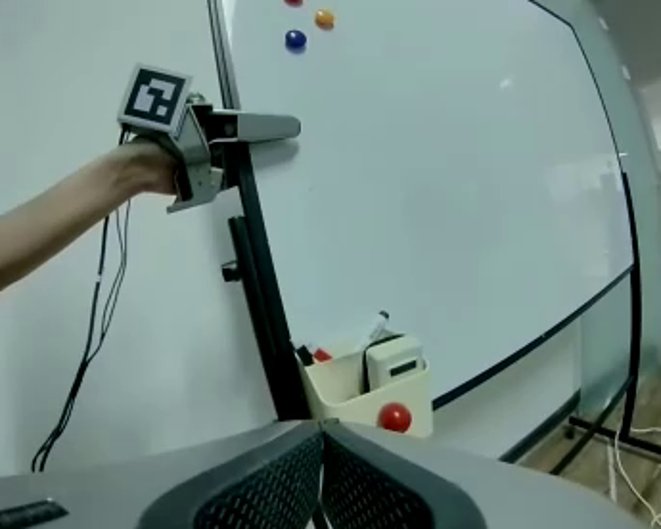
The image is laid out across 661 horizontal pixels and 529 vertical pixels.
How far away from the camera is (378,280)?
379 mm

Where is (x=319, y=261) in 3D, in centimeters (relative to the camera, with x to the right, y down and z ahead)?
(-1.4, -0.4, 35.5)

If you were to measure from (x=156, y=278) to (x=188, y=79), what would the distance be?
0.523m

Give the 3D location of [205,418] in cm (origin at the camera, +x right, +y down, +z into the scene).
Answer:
(-32.3, 39.9, 66.1)

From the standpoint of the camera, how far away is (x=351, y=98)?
0.371 metres

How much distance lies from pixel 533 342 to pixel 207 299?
72.3 cm

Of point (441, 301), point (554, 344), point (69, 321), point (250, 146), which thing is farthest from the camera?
point (554, 344)

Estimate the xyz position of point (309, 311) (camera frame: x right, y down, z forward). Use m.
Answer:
(-0.026, 0.057, 0.350)

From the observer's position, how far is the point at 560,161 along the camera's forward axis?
522 millimetres

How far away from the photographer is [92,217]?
26.5 cm

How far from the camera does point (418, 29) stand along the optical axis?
0.407 m

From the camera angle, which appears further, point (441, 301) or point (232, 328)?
point (232, 328)

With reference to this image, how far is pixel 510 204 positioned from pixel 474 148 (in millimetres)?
119

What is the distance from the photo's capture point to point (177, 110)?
0.260 m

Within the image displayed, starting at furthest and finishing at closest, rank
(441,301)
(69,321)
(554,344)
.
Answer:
(554,344) → (69,321) → (441,301)

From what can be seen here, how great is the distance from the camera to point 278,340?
0.337 m

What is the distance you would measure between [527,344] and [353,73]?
54.9cm

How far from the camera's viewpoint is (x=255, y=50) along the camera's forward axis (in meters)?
0.333

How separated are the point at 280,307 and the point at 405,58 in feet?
1.371

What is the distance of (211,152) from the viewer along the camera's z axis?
0.311 metres

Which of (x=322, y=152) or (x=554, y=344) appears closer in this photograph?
(x=322, y=152)

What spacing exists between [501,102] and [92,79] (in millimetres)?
990

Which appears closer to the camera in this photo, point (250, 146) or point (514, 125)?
point (250, 146)
